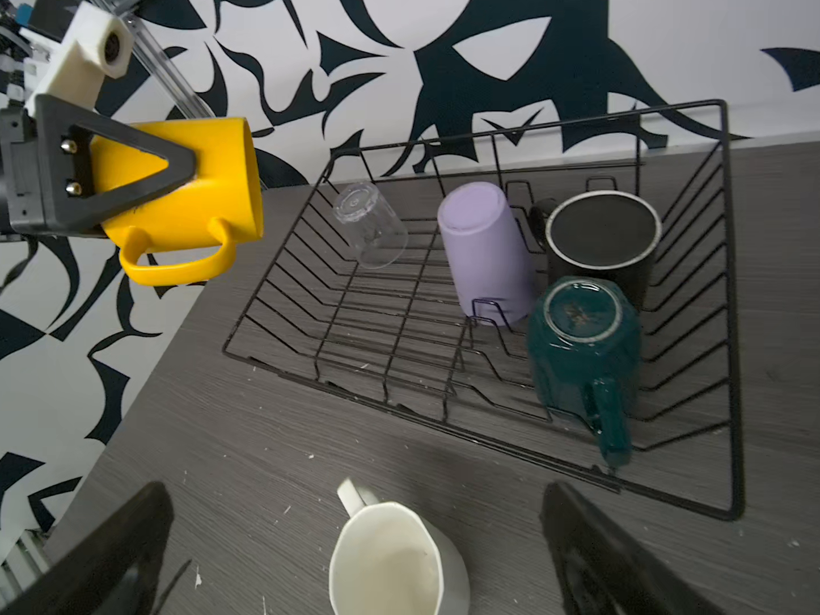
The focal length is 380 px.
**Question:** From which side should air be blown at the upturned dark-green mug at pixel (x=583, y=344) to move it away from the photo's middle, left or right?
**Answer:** Left.

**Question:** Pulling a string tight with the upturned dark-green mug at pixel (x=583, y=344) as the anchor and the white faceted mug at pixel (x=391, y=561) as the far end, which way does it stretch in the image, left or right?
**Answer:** Left.

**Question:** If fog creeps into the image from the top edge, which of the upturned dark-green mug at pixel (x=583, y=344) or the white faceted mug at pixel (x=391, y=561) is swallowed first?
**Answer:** The upturned dark-green mug.

